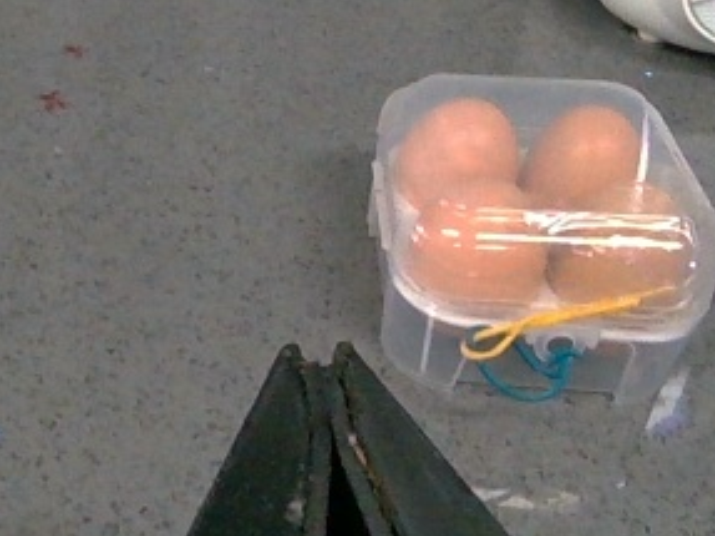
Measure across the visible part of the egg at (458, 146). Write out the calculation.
Physical span ≈ 4.5 cm
Endpoints: (391, 166), (513, 131)
Span in the image = √((513 - 391)² + (166 - 131)²) = 127 px
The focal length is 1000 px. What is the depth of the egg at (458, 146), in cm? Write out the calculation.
Depth = focal length · physical span / span in the image = 1000 · 4.5 / 127 = 35.4 cm
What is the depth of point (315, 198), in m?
0.397
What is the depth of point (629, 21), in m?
0.525
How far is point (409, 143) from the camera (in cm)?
33.7
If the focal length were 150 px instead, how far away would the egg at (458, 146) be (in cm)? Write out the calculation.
Depth = focal length · physical span / span in the image = 150 · 4.5 / 127 = 5.3 cm
